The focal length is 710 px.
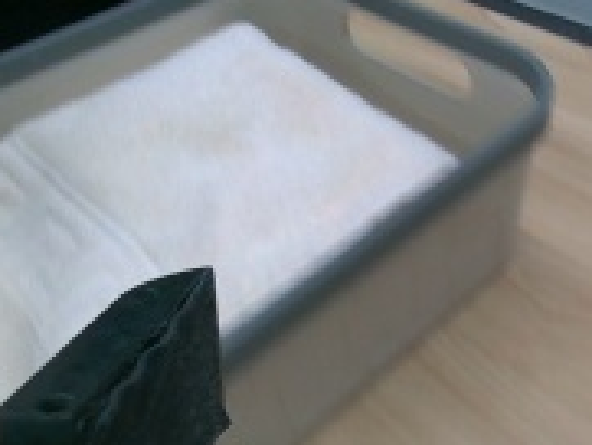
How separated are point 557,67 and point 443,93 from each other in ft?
0.488

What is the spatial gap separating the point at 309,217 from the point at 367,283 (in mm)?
63

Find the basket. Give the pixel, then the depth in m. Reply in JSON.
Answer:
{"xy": [452, 220], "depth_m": 0.242}

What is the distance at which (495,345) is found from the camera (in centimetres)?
28.1

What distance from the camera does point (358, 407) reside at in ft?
0.885

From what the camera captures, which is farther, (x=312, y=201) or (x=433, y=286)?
(x=312, y=201)

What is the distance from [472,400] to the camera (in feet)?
0.863

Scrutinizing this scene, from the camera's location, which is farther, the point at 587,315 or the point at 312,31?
the point at 312,31

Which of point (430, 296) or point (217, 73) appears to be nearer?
point (430, 296)

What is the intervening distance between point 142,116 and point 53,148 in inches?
1.45

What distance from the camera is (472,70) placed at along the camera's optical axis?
0.981 feet

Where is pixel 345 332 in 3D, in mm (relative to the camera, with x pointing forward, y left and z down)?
(234, -17, 36)

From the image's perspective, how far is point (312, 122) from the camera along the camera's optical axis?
0.313 metres

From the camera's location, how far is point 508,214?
10.78 inches

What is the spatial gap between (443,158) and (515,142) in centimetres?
5.5

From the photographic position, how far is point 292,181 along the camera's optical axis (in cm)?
29.4

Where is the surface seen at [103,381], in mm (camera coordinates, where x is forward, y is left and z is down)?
(71, 18, 15)

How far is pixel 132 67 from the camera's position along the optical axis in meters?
0.353
